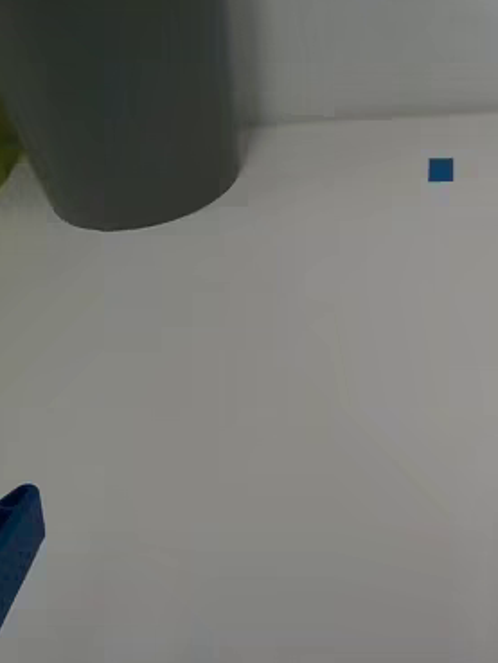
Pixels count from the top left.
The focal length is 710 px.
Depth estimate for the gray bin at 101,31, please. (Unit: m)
I'd estimate 0.447 metres.
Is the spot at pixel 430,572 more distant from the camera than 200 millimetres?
yes
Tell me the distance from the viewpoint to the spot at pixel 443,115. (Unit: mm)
614 millimetres from the camera.
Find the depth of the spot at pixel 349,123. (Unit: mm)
635 millimetres, roughly.
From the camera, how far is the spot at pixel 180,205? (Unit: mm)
It's roughly 549 millimetres from the lens.
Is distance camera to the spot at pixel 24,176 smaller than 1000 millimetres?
yes
